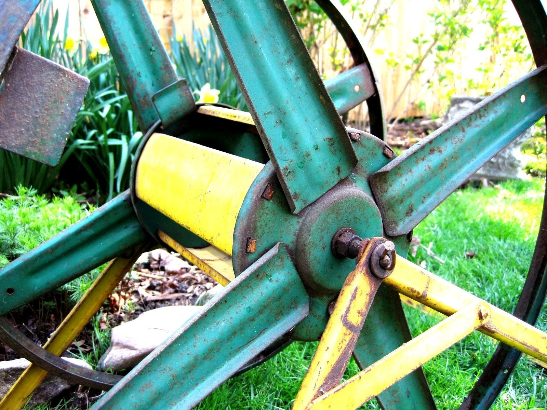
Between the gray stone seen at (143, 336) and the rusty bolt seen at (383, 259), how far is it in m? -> It's about 0.517 m.
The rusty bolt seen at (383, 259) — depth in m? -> Approximately 0.864 m.
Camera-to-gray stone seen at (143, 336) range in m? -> Close to 1.234 m.
